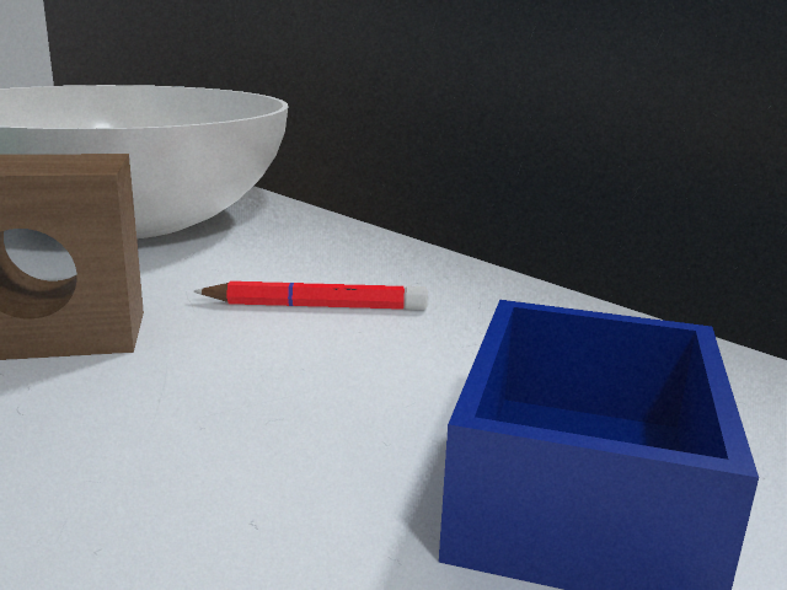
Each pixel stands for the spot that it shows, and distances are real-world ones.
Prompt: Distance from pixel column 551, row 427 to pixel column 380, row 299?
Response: roughly 0.11 m

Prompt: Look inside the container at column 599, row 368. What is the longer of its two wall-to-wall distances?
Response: roughly 0.07 m

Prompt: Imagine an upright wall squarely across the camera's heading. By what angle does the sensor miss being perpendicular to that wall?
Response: roughly 69 degrees

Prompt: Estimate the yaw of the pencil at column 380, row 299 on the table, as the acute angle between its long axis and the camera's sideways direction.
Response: roughly 0 degrees

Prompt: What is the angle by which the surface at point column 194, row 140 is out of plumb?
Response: roughly 8 degrees

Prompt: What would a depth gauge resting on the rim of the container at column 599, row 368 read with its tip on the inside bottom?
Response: roughly 0.03 m

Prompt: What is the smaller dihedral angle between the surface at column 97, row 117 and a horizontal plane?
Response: roughly 69 degrees

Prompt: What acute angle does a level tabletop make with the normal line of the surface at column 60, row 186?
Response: roughly 0 degrees

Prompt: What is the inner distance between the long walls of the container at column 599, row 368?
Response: roughly 0.05 m

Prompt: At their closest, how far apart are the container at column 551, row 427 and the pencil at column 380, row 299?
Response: roughly 0.08 m

